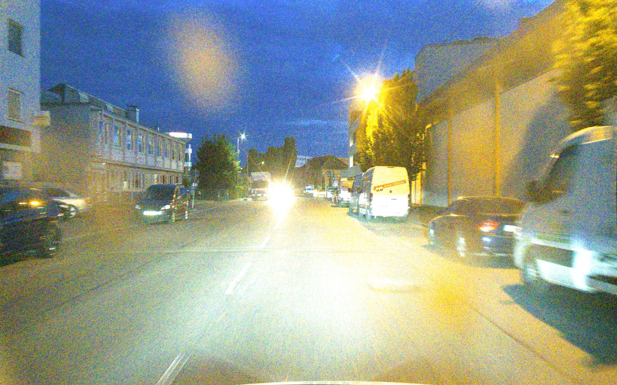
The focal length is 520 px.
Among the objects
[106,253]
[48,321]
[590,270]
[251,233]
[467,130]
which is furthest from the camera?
[467,130]

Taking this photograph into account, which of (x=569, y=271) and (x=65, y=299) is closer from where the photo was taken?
(x=569, y=271)

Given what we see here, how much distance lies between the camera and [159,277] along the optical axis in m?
8.89

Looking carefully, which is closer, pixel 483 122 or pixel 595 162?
pixel 595 162

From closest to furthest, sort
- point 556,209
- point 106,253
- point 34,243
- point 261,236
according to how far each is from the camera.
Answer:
1. point 556,209
2. point 34,243
3. point 106,253
4. point 261,236

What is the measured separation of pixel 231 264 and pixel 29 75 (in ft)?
77.2

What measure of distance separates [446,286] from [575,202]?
244cm

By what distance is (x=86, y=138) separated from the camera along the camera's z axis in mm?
36589

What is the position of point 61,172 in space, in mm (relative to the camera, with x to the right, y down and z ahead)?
(-17770, -1164, 36556)

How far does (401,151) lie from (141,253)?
93.6 ft

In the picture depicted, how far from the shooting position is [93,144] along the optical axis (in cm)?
3685

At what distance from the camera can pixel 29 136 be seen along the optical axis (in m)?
27.7

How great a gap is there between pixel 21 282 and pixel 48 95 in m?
40.1

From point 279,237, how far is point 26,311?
1003 centimetres

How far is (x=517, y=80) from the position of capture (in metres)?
23.8

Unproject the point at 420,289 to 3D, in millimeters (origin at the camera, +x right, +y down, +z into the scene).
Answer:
(1619, 1447, 7849)

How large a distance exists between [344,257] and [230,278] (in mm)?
3378

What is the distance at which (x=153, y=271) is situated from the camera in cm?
949

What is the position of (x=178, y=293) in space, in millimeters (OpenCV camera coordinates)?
(-1982, 1459, 7643)

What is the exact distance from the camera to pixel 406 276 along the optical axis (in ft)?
29.7

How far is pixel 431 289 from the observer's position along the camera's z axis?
7.84 meters

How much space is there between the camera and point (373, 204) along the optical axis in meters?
24.7
